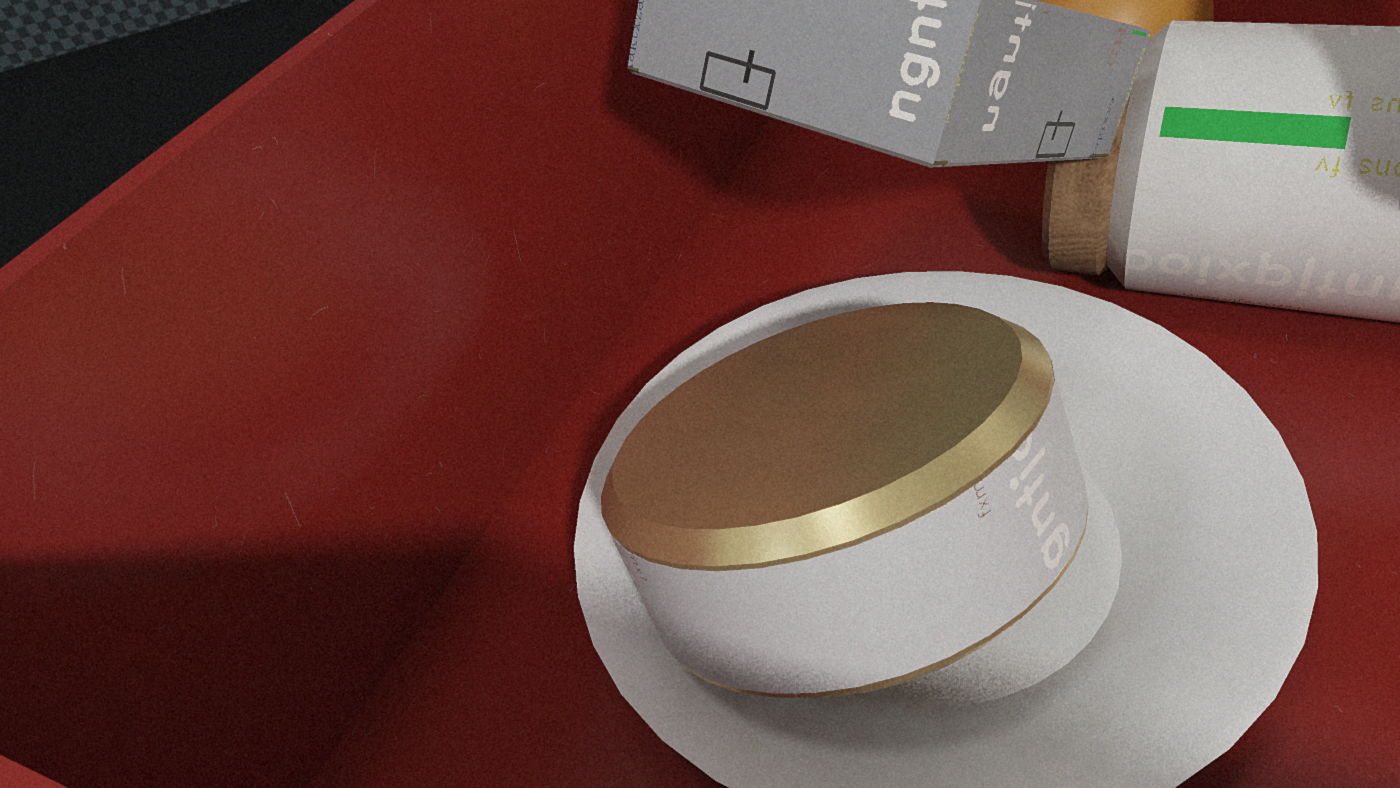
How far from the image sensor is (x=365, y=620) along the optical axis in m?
0.220

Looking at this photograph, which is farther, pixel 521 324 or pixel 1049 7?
pixel 521 324

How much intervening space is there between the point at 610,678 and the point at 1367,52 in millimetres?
204

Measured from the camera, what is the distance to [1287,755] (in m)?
0.184

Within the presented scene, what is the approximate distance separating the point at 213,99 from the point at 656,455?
2372 millimetres

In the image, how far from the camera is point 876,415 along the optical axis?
178mm

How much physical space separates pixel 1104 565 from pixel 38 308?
0.191 m

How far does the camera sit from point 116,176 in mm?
2057

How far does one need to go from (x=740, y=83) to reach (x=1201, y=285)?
4.99 inches

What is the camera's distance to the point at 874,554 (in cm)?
15.6

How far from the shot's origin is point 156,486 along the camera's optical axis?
0.552 ft

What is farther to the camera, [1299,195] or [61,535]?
[1299,195]

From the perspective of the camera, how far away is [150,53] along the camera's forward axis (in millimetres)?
2492

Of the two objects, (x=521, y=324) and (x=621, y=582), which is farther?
(x=521, y=324)

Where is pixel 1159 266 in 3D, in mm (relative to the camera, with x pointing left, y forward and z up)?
(-106, 244, 29)

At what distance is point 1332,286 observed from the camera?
0.230 meters

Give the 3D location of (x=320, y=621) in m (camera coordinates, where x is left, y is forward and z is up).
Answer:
(0.074, 0.207, -0.045)
